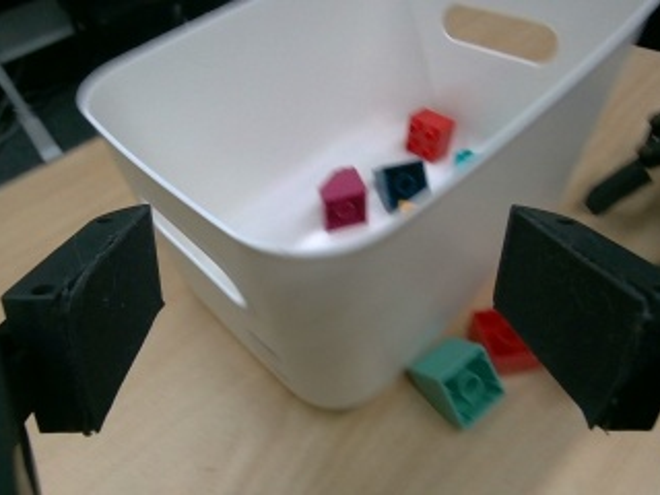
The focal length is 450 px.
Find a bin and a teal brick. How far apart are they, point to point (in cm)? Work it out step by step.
Bin: at (205, 124), depth ≈ 28.2 cm
Teal brick: at (458, 378), depth ≈ 22.8 cm
Difference across the image ≈ 20.2 cm
Depth difference = 28.2 - 22.8 = 5.4 cm
Straight-line distance = √(difference across the image² + depth difference²) = √(20.2² + 5.4²) = 20.9 cm
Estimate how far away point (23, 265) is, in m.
0.354
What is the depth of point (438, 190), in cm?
13.9
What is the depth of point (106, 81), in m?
0.226
